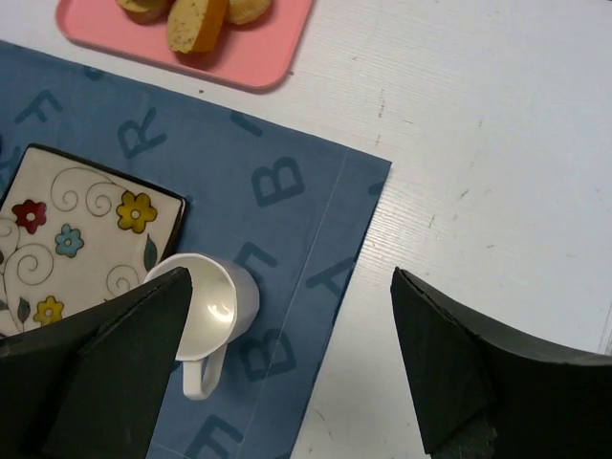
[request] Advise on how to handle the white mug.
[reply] Grip it gently but securely and keep it from knocking against hard things, as it could chip or break.
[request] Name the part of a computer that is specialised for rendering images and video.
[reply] The graphics processing unit (GPU)
[request] Is pixel (248, 372) more distant from the camera than 20 centimetres? Reply YES or NO.
[reply] YES
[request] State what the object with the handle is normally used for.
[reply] It is normally used for holding drinks such as coffee or tea.
[request] Guess how far pixel (469, 143) is from the lens. [cm] Just the number.
[reply] 39.6
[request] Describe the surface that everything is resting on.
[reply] A white, slightly scuffed tabletop
[request] Which one's nearer, the mat seen at (287, 363) or pixel (165, 344)?
[reply] pixel (165, 344)
[request] From where this photo was taken, how far away is pixel (344, 433)? [cm] Just the number.
[reply] 37.2
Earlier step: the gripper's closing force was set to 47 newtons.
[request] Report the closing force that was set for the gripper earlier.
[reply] The gripper's closing force was set to 47 newtons.
